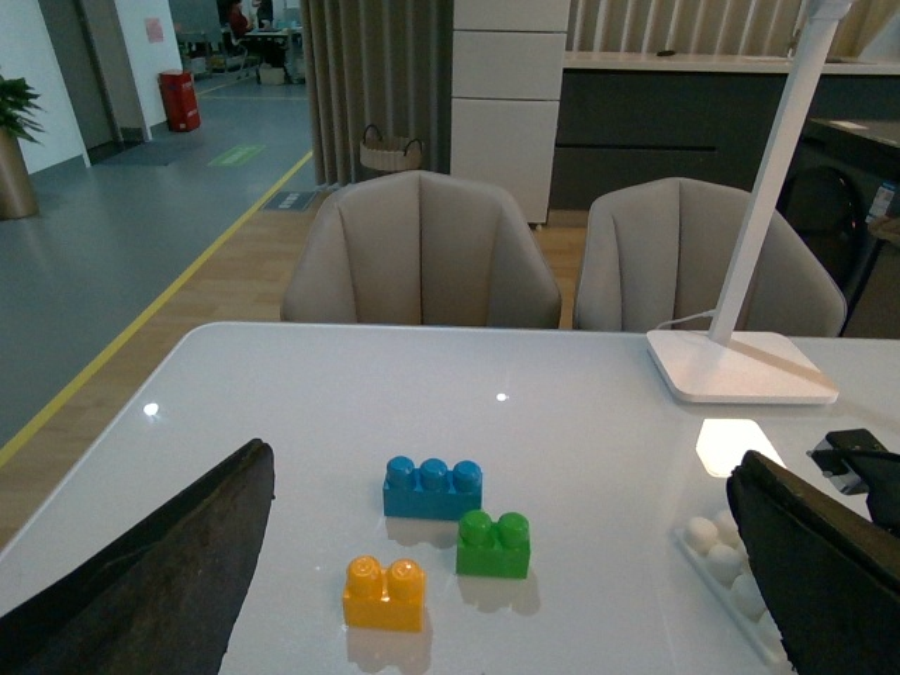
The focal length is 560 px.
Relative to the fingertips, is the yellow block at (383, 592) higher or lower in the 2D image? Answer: In the 2D image, the yellow block at (383, 592) appears lower than the fingertips.
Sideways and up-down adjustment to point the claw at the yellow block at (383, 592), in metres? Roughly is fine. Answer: Shift 0.06 m to the left and 0.31 m down.
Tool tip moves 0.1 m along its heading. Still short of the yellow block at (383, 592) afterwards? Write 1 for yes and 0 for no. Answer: 1
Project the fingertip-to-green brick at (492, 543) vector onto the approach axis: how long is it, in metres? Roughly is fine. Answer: Looks like 0.25 m.
